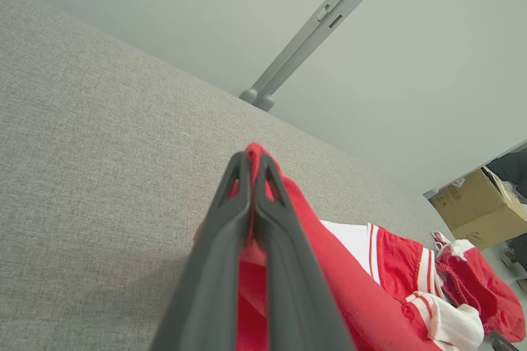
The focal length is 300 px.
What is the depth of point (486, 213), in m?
1.01
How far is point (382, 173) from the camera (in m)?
0.58
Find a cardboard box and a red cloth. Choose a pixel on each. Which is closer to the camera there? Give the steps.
Cardboard box: at (481, 211), depth: about 102.7 cm
Red cloth: at (473, 286), depth: about 40.7 cm
Compare the depths: 40.7 < 102.7
Closer: red cloth
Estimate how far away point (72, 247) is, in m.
0.17
